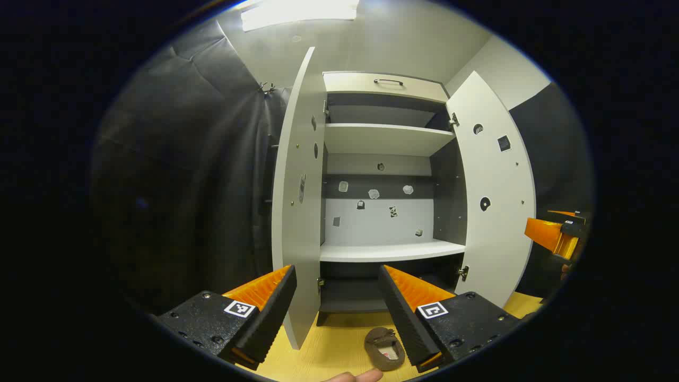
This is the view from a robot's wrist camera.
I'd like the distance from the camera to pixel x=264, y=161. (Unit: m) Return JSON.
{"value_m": 0.822}
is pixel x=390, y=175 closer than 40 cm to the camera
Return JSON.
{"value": false}
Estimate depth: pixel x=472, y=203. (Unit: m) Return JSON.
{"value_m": 0.389}
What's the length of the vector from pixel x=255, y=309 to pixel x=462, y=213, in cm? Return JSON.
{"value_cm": 59.0}
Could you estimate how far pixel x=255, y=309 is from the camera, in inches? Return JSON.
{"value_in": 2.5}
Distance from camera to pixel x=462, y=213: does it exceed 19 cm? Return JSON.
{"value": true}
